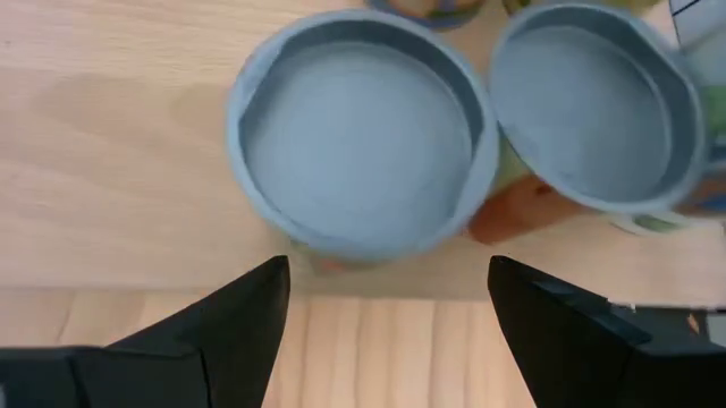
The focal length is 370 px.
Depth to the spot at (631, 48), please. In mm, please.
112 mm
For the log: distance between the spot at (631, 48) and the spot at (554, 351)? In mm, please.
96 mm
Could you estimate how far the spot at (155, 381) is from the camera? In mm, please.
47 mm
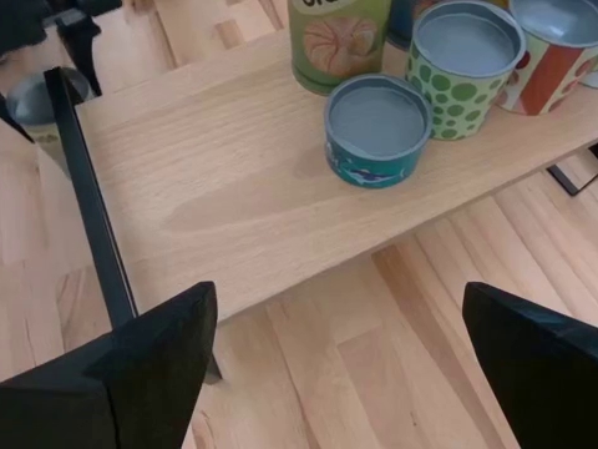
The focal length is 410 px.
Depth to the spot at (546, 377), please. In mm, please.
75 mm
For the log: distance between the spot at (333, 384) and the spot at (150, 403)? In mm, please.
294 mm
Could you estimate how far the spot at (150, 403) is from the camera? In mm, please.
71 mm
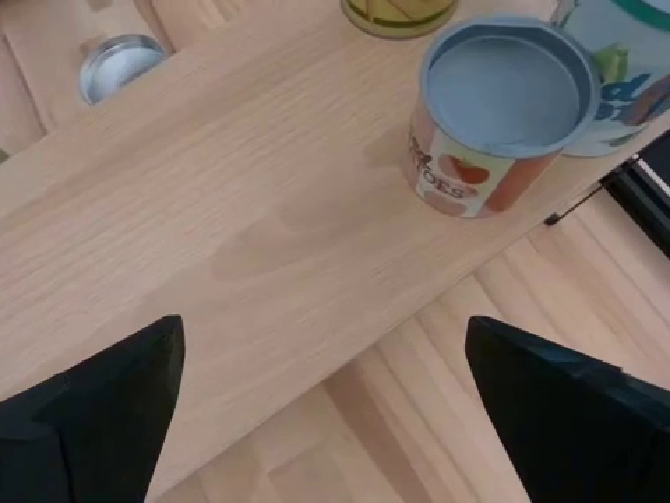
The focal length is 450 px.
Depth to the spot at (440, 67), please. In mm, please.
189 mm
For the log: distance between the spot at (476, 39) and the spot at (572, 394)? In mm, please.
162 mm
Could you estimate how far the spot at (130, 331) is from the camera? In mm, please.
207 mm
